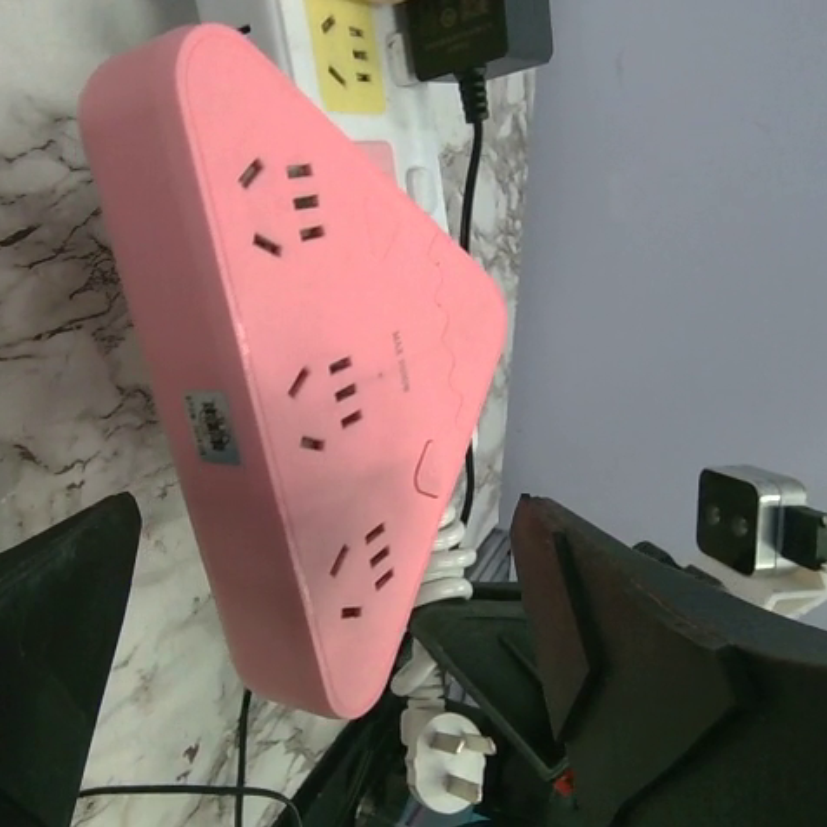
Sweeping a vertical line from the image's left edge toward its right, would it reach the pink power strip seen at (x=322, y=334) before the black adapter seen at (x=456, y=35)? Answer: yes
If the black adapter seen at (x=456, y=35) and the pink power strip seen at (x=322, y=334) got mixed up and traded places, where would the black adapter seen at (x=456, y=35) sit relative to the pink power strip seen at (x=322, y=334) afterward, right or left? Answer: left
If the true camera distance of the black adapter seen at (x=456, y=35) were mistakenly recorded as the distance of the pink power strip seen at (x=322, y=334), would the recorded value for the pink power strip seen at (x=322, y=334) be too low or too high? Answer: too high
